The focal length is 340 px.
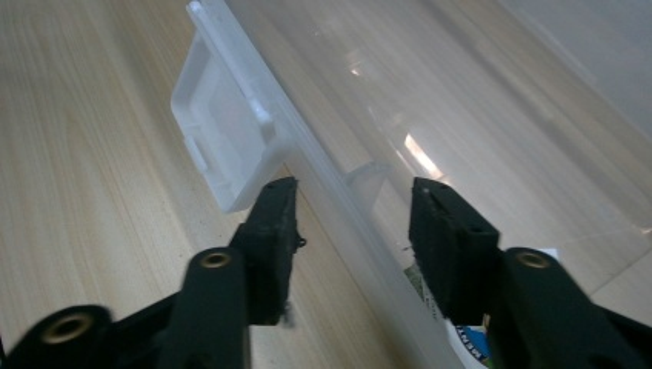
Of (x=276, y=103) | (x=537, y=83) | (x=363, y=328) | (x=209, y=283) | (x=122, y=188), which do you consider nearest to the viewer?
(x=209, y=283)

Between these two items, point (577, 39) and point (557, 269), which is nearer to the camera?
point (557, 269)

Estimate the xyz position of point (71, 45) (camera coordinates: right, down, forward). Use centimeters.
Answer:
(-18.4, -10.1, 24.1)

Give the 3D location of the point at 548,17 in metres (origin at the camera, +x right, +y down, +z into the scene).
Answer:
(0.171, -0.128, 0.254)

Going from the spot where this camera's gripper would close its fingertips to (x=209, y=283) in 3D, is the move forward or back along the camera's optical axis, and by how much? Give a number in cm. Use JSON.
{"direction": "back", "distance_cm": 5.0}

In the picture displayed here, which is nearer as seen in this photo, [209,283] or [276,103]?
[209,283]

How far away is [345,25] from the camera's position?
0.25m

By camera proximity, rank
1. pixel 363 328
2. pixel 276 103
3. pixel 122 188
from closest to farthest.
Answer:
pixel 276 103 → pixel 363 328 → pixel 122 188

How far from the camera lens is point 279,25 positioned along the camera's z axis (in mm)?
250

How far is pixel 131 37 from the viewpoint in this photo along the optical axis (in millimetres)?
246

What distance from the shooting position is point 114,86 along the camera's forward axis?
0.23 metres

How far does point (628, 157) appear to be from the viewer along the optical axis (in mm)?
210

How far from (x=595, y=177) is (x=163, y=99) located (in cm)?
28.2

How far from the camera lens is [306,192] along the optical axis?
0.20 m

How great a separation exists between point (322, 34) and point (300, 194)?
12.6 cm

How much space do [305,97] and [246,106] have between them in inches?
4.92

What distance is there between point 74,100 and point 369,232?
0.21 m

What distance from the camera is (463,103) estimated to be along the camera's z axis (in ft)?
0.74

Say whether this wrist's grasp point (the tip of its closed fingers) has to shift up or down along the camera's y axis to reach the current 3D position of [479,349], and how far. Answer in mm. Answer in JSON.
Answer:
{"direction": "down", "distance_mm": 41}

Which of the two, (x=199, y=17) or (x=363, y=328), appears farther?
(x=363, y=328)

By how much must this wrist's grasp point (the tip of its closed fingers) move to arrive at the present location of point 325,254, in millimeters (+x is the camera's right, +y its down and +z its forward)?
(-9, 33, 76)

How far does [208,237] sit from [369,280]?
0.10 meters

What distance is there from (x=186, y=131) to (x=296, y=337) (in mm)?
116

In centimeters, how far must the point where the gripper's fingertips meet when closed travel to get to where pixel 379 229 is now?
8.6

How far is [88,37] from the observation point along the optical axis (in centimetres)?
24.4

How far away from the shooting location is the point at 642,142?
21.4 centimetres

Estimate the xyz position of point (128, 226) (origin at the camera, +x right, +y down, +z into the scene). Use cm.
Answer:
(-11.4, 2.5, 19.3)
